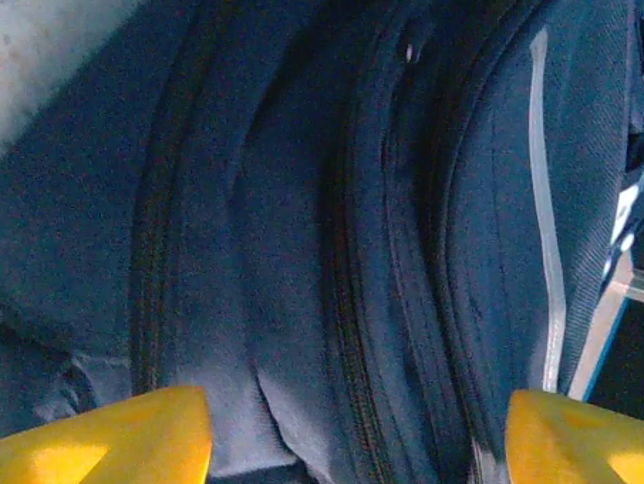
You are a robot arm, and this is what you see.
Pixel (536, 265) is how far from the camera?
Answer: About 18.3 cm from the camera.
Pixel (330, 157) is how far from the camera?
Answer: About 14.4 cm from the camera.
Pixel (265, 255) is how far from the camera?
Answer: About 14.9 cm from the camera.
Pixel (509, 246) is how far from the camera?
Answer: About 16.6 cm from the camera.
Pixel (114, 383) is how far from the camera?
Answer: About 15.8 cm from the camera.
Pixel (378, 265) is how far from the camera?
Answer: About 13.8 cm from the camera.
